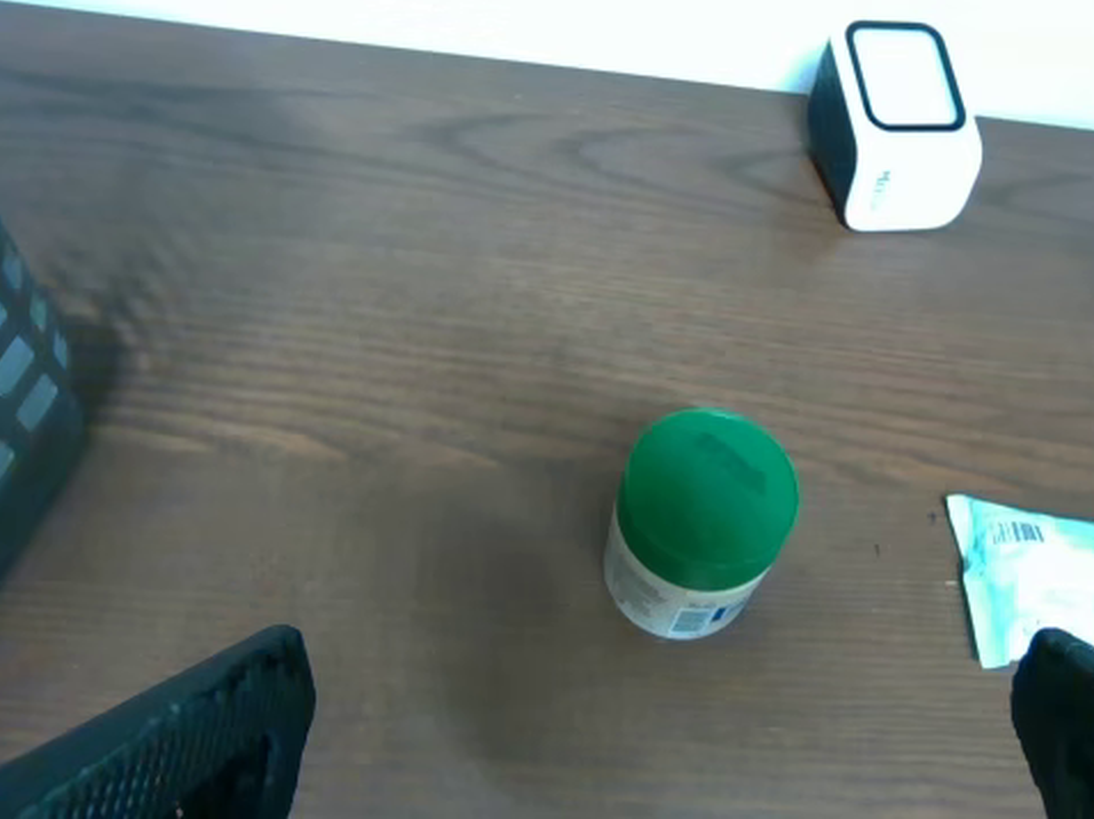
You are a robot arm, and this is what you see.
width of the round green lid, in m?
0.062 metres
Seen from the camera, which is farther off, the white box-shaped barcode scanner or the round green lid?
The white box-shaped barcode scanner
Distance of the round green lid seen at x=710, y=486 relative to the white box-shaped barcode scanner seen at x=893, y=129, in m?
0.303 metres
